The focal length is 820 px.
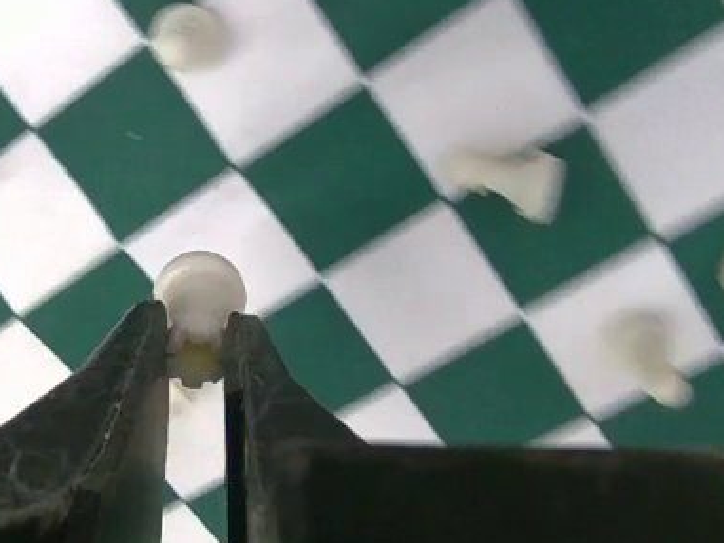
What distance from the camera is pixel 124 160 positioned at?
19.7cm

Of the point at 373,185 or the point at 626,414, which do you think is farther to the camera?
the point at 626,414

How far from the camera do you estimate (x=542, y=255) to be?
21.2 cm

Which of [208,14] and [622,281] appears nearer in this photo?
[208,14]

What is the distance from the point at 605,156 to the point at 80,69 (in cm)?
12.7

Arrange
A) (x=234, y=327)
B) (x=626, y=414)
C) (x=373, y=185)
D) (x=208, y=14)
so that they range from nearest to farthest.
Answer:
(x=234, y=327) < (x=208, y=14) < (x=373, y=185) < (x=626, y=414)

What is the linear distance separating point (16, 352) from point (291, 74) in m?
0.109

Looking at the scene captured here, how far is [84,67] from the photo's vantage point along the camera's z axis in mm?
187

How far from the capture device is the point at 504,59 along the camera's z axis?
0.628 feet

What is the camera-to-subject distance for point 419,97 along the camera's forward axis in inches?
7.63

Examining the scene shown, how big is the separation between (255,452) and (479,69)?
134 mm

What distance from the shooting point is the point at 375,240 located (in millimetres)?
208

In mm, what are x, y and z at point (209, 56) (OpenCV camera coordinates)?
(-35, -50, 185)

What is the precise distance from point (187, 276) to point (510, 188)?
8.1cm

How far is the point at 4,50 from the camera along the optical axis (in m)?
0.184

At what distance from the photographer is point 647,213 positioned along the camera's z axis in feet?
0.685

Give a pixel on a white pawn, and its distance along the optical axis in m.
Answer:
(198, 285), 0.154 m

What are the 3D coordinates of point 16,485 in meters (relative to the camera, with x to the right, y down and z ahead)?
(-0.030, 0.019, 0.069)
